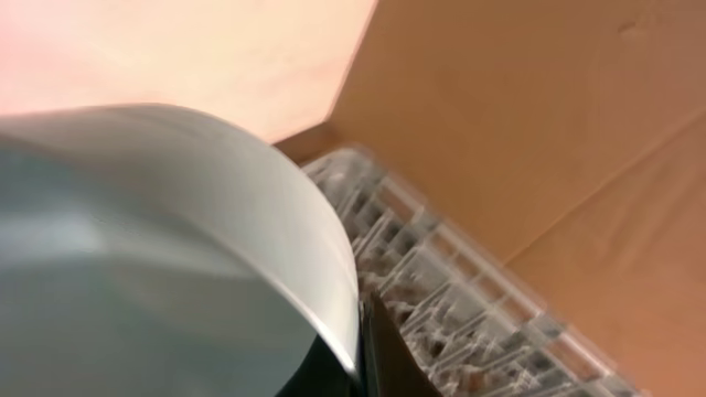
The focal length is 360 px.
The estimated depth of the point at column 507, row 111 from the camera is 49 cm.
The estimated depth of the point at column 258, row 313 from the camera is 13 cm.
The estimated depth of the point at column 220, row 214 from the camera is 7 cm.
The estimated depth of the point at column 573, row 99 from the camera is 44 cm.
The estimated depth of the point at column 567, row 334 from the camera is 42 cm.
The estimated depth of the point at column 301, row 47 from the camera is 47 cm.
